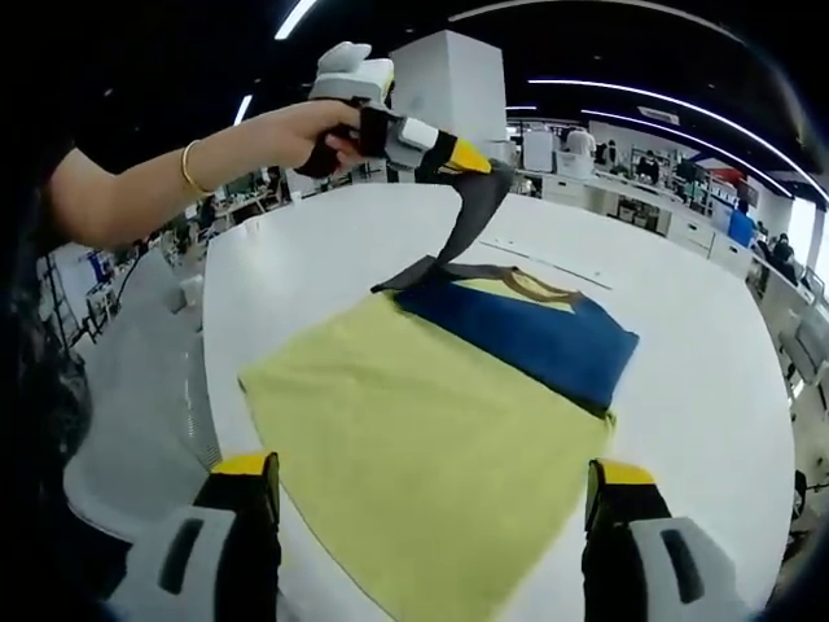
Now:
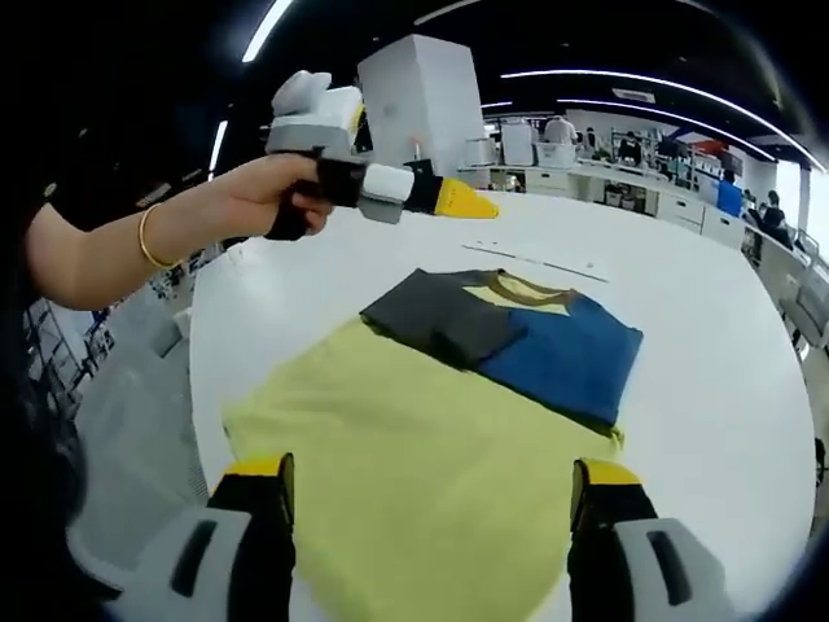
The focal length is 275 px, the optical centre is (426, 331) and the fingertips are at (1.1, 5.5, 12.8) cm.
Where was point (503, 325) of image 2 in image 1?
[513, 315]
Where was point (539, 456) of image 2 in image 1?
[539, 433]
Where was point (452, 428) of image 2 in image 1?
[463, 398]
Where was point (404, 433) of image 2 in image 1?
[418, 399]
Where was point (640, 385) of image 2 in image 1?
[633, 381]
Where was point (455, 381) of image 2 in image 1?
[467, 358]
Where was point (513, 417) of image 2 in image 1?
[518, 395]
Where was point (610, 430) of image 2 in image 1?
[604, 413]
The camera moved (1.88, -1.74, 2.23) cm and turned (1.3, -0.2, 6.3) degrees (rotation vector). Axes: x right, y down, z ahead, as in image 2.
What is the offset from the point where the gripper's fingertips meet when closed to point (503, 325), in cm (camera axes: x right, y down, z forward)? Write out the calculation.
Same point in image 1: (513, 315)
Lens distortion: too large to triangulate
Depth by eye ≈ 30.3 cm
Right of the camera = (x - centre x) * depth / focal length = (503 - 426) * 30.3 / 275 = 8.5 cm
Down from the camera = (y - centre y) * depth / focal length = (325 - 331) * 30.3 / 275 = -0.7 cm
From the fingertips = (right, down, depth) - fingertips = (8.5, -0.7, 30.3) - (1.1, 5.5, 12.8) = (7.4, -6.2, 17.5) cm
Between the fingers? no
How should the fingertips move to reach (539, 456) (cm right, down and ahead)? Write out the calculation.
Same point in image 1: (539, 433)
Lens distortion: too large to triangulate
Depth by eye ≈ 17.3 cm
Right of the camera ≈ 8.2 cm
Down from the camera ≈ 9.1 cm
From the fingertips = (right, down, depth) - fingertips = (8.2, 9.1, 17.3) - (1.1, 5.5, 12.8) = (7.1, 3.6, 4.5) cm
Between the fingers? no
